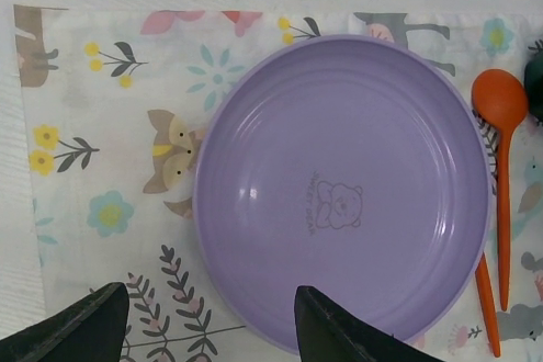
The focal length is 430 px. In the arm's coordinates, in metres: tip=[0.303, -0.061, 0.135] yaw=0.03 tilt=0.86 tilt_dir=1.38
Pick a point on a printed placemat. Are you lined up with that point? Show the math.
Printed placemat: at (101, 161)
Spot straight below the gripper: (171, 264)
Gap right in the picture ≈ -0.040 m
Gap up in the picture ≈ 0.060 m
Picture right, in the arm's axes = (cos(yaw), sin(yaw)) = (cos(0.03), sin(0.03)) = (1.000, 0.030)
Picture up, in the arm's axes = (-sin(yaw), cos(yaw)) = (-0.030, 1.000)
Move = gap right × picture right + gap up × picture up = -0.040 × (1.000, 0.030) + 0.060 × (-0.030, 1.000) = (-0.042, 0.059) m
Goal = tip + move = (0.303, -0.061) + (-0.042, 0.059) = (0.261, -0.002) m
Length of the move = √((-0.042)² + 0.059²) = 0.072 m
Lined up (within 0.02 m)? 0.072 ≥ 0.02, so no
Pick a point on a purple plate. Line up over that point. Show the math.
Purple plate: at (347, 189)
Spot straight below the gripper: (171, 264)
Gap right in the picture ≈ 0.114 m
Gap up in the picture ≈ 0.048 m
Picture right, in the arm's axes = (cos(yaw), sin(yaw)) = (cos(0.03), sin(0.03)) = (1.000, 0.030)
Picture up, in the arm's axes = (-sin(yaw), cos(yaw)) = (-0.030, 1.000)
Move = gap right × picture right + gap up × picture up = 0.114 × (1.000, 0.030) + 0.048 × (-0.030, 1.000) = (0.113, 0.051) m
Goal = tip + move = (0.303, -0.061) + (0.113, 0.051) = (0.416, -0.010) m
Length of the move = √(0.113² + 0.051²) = 0.124 m
Lined up already (within 0.02 m)? 0.124 ≥ 0.02, so no
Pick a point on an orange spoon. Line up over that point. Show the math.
Orange spoon: at (500, 184)
Spot straight below the gripper: (171, 264)
Gap right in the picture ≈ 0.234 m
Gap up in the picture ≈ 0.053 m
Picture right, in the arm's axes = (cos(yaw), sin(yaw)) = (cos(0.03), sin(0.03)) = (1.000, 0.030)
Picture up, in the arm's axes = (-sin(yaw), cos(yaw)) = (-0.030, 1.000)
Move = gap right × picture right + gap up × picture up = 0.234 × (1.000, 0.030) + 0.053 × (-0.030, 1.000) = (0.232, 0.060) m
Goal = tip + move = (0.303, -0.061) + (0.232, 0.060) = (0.535, -0.001) m
Length of the move = √(0.232² + 0.060²) = 0.240 m
Lined up already (within 0.02 m)? 0.240 ≥ 0.02, so no
